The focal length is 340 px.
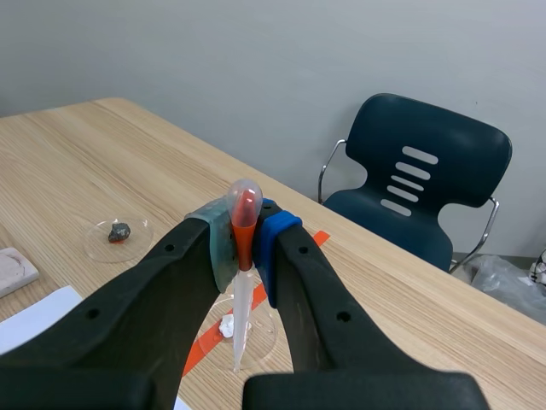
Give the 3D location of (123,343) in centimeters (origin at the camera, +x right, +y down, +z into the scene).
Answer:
(-3.0, 2.7, 6.4)

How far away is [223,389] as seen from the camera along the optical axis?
0.330 metres

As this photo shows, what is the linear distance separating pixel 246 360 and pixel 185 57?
918 millimetres

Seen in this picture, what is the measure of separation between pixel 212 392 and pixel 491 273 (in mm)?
1507

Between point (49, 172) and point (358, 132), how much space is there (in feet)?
2.687

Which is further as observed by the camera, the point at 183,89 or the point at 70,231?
the point at 183,89

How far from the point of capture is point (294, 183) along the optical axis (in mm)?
1301

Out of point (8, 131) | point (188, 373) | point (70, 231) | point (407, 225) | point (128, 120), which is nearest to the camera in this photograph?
point (188, 373)

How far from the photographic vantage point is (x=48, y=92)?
1.028 m

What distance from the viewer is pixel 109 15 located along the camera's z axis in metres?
0.910

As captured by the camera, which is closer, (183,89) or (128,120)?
(128,120)

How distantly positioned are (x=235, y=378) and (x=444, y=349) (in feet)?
0.835

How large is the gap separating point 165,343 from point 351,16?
3.490 ft

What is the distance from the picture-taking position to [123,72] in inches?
39.74

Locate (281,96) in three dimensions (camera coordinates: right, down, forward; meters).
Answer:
(0.012, -0.349, 1.090)

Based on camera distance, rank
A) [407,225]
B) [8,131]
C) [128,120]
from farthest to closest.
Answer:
[407,225] → [128,120] → [8,131]

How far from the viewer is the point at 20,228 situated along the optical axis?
1.503 feet

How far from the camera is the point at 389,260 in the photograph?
51.8 cm

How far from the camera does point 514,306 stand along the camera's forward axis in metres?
1.347

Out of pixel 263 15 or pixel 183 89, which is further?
pixel 183 89

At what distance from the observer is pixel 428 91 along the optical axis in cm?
108.9

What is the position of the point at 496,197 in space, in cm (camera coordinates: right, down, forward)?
(90.9, -2.2, 137.3)

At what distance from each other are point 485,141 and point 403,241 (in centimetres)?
36.5
